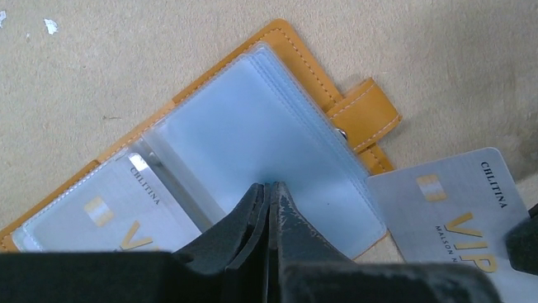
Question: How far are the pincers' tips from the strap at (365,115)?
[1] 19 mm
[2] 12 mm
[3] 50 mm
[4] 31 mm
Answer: [3] 50 mm

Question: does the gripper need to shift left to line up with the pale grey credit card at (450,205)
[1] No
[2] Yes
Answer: [1] No

